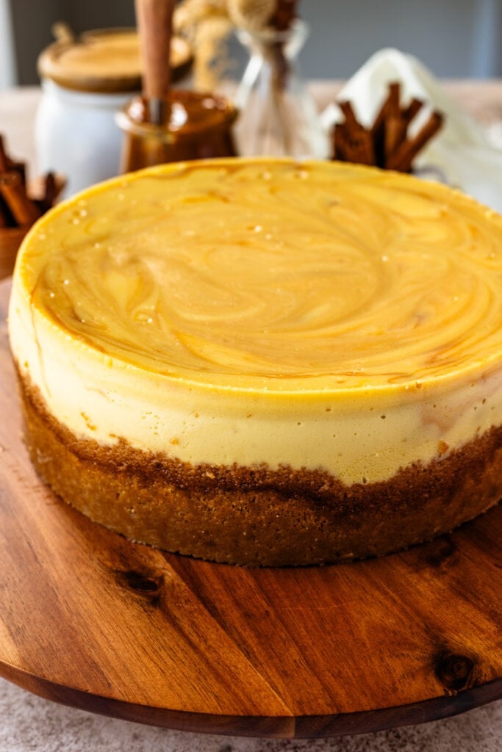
- How wide is the bundle of cinnamon sticks seen at 384,134 from the gripper's point of view in cm? Tell me briefly.
- I'd say 7.5 centimeters.
- How long is the wooden jar lid in reality in cm? Tell me briefly.
- 11.2 centimeters.
- Where along the depth axis is the glass vase, counting from the camera in cm? Tell me briefly.
- Close to 109.2 centimeters.
- Estimate the distance that separates the glass vase seen at 277,98 and the bundle of cinnamon sticks seen at 384,134. Report lengths in cm. Tell me briefly.
- Around 11.5 centimeters, point to point.
